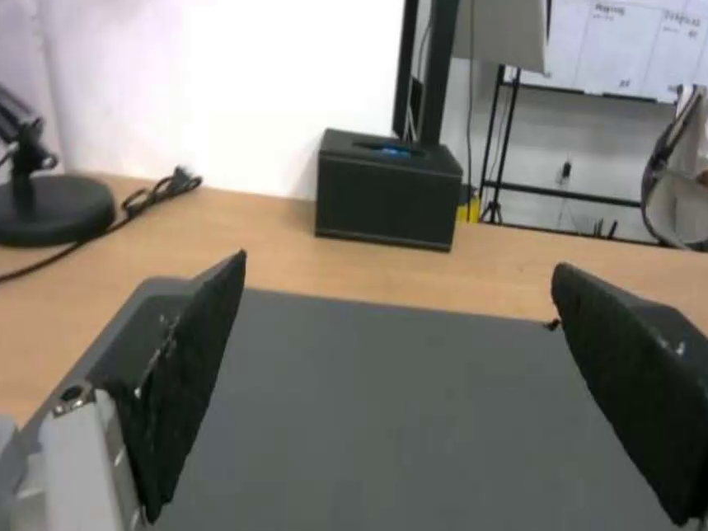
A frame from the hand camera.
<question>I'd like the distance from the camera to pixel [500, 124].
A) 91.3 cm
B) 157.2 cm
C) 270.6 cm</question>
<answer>C) 270.6 cm</answer>
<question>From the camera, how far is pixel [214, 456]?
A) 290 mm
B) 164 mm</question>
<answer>A) 290 mm</answer>
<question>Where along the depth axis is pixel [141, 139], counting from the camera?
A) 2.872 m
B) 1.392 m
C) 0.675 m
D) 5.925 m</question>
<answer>C) 0.675 m</answer>
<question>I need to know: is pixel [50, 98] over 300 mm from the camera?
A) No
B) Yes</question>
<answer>B) Yes</answer>
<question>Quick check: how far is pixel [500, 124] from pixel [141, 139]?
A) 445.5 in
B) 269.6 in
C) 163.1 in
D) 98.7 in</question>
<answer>D) 98.7 in</answer>
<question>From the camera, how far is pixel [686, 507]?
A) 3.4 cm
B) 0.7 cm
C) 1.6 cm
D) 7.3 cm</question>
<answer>D) 7.3 cm</answer>
